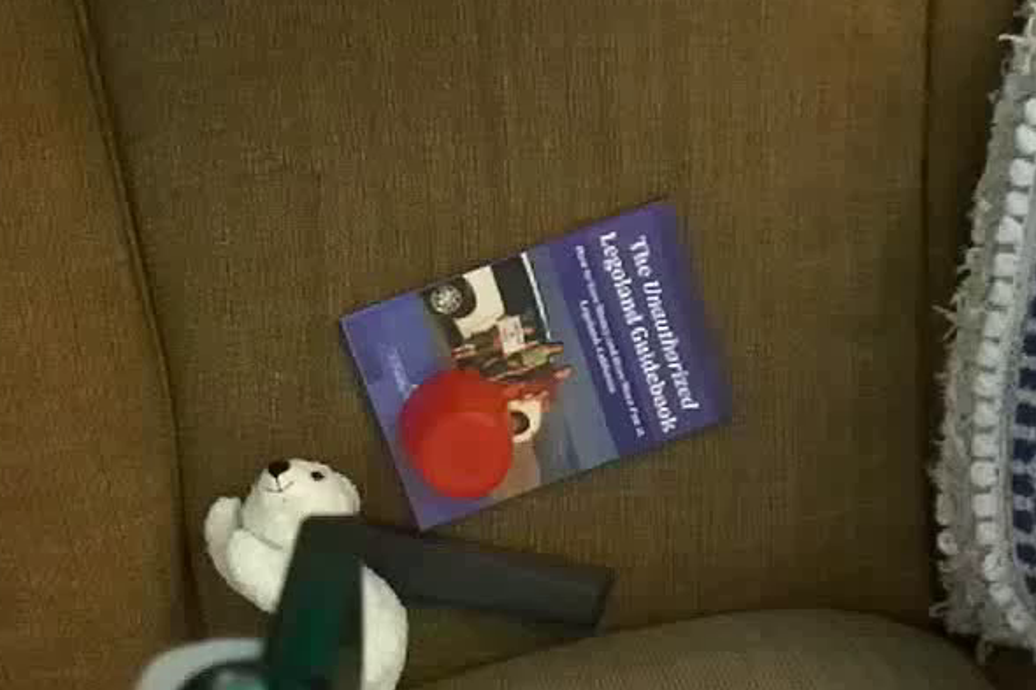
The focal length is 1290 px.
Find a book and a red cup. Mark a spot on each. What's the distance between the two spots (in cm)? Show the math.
Book: at (541, 371), depth: about 85.5 cm
Red cup: at (455, 432), depth: about 82.0 cm
Offset across the image: about 7.0 cm
Depth offset = 85.5 - 82.0 = 3.5 cm
Distance = sqrt(offset across the image^2 + depth offset^2) = sqrt(7.0^2 + 3.5^2) = 7.8 cm
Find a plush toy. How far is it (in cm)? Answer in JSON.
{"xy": [299, 490], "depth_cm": 81.3}
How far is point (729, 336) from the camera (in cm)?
86.9
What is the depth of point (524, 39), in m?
0.816
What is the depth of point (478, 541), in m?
0.882
